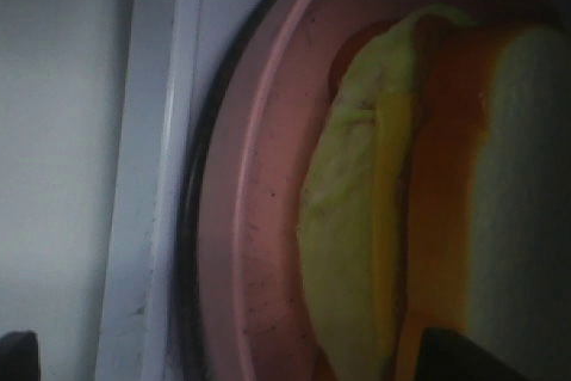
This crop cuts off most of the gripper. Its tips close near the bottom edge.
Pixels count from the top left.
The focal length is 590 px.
Input: How far ahead of the fingertips, along the approach axis, is the sandwich at (408, 228)?
A: 0.072 meters
B: 0.117 meters
C: 0.188 meters
D: 0.045 meters
Output: A
Input: How far do I need to slide sideways to line up with the sandwich at (408, 228)?
A: right: 0.058 meters
B: left: 0.058 meters
Output: A
